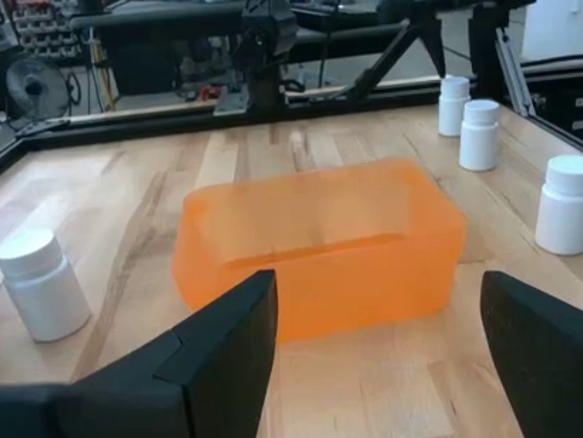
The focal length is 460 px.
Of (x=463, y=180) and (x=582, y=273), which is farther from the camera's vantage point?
(x=463, y=180)

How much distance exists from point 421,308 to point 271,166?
12.71 inches

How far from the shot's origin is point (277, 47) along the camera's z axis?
2.174ft

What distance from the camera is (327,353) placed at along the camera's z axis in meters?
0.305

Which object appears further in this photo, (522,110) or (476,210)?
(522,110)

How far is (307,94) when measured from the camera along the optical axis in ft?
2.568

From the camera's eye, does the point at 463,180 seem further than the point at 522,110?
No

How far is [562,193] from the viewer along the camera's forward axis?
33.3cm

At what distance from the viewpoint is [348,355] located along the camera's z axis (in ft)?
0.984

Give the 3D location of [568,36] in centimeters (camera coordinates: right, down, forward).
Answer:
(186.0, -123.0, 289.0)

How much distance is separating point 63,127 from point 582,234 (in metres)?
0.769

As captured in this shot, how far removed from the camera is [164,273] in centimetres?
40.7

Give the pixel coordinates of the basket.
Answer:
(321, 248)

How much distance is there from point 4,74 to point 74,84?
424 mm

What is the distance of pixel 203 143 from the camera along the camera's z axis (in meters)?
0.697

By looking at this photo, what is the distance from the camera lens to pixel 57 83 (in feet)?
11.130

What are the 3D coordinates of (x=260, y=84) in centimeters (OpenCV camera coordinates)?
(-4.7, -20.9, 72.5)

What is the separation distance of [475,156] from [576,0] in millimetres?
3131
